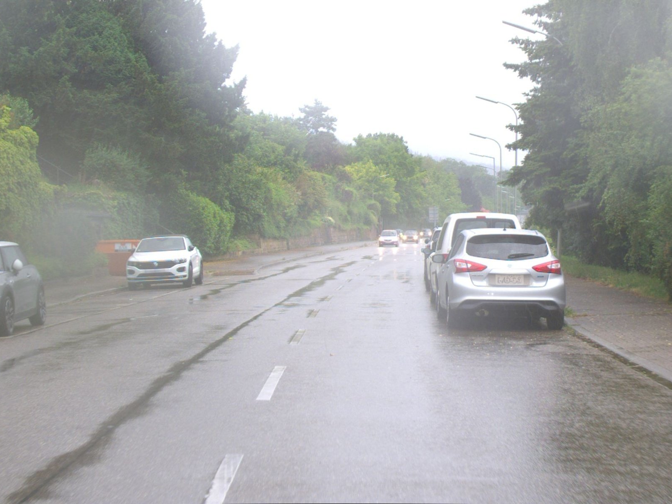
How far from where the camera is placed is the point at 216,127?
211 ft

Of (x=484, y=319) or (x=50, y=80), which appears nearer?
(x=484, y=319)

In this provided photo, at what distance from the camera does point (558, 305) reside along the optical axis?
69.2ft

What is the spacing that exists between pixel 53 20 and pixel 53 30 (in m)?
2.78

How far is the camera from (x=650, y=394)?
13.0m

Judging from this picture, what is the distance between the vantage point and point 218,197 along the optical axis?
6418 cm

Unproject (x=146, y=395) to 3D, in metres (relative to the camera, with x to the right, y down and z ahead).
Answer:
(-1.68, 1.26, 12.73)

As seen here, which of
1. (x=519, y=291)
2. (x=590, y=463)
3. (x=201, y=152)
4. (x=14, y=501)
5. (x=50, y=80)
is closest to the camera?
(x=14, y=501)

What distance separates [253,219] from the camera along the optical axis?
234ft

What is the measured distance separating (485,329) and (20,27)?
45.2 m

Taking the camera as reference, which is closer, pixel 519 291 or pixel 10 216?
pixel 519 291

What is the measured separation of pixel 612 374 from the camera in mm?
14686

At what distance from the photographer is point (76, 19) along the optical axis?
201ft

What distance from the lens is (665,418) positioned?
11.6 meters

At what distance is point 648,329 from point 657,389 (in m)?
6.57

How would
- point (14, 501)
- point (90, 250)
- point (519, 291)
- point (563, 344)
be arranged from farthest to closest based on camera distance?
point (90, 250) → point (519, 291) → point (563, 344) → point (14, 501)

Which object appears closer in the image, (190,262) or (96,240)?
(190,262)

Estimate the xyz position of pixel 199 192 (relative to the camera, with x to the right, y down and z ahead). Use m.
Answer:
(-6.03, -2.59, 63.45)

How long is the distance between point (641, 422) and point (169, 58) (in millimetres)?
56909

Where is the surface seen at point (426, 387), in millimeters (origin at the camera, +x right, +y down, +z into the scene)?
(847, 1257, 13474)

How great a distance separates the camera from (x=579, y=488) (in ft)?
27.9

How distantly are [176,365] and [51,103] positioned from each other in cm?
4717

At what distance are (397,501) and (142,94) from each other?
56.9m
